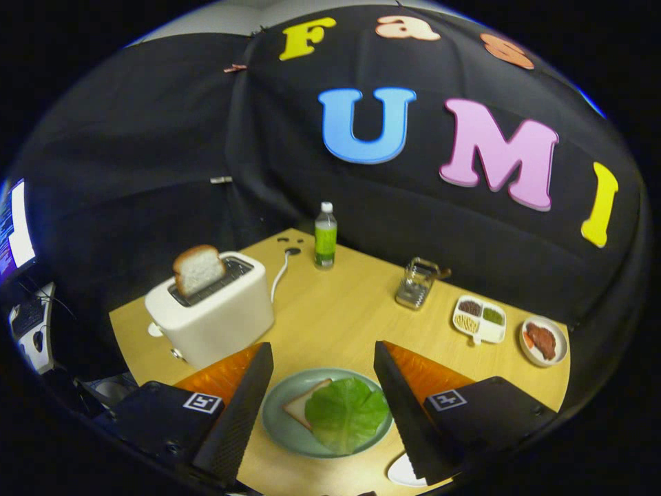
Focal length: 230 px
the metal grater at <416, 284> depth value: 49.8 centimeters.
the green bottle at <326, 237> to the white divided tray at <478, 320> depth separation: 19.7 centimeters.
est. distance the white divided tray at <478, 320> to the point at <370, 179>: 56.6 centimeters.
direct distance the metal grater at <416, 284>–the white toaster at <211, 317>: 43.3 centimeters.
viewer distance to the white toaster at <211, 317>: 27.3 centimeters.
